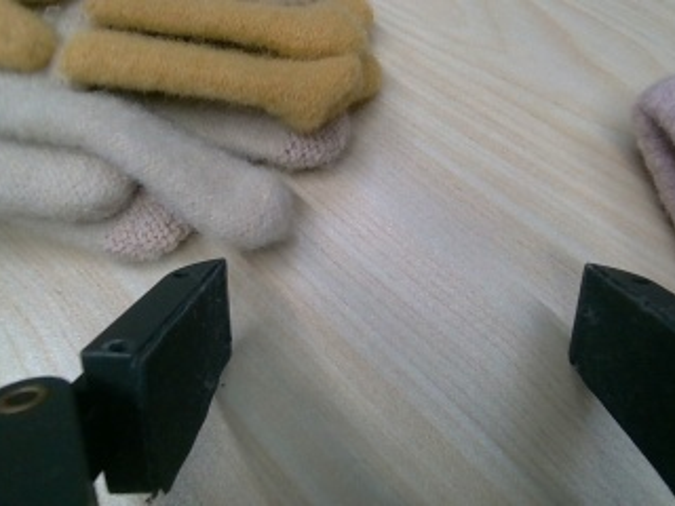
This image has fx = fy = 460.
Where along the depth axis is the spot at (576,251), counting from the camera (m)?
About 0.111 m from the camera.
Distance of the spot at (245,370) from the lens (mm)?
Looks like 103 mm.
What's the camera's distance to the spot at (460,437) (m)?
Approximately 0.095 m.
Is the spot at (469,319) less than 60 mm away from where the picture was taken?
Nope.
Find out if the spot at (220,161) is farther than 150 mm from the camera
Nope.
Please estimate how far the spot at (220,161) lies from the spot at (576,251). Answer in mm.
Close to 90 mm.
